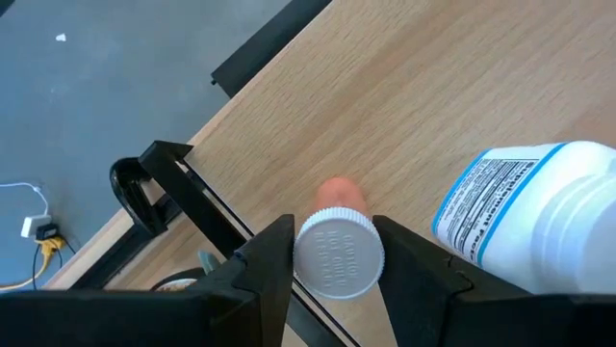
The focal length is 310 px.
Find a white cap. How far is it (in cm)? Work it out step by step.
Location: (339, 253)
Endpoints: (338, 207), (338, 299)
Apparent size = 299 - 207 = 92 px
Actual size: about 2.7 cm
Depth = focal length * actual size / apparent size = 310 * 2.7 / 92 = 9.1 cm
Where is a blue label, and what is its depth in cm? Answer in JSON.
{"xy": [482, 203], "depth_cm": 9.4}
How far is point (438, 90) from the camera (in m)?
0.140
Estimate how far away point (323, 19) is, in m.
0.145
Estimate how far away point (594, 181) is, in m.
0.066
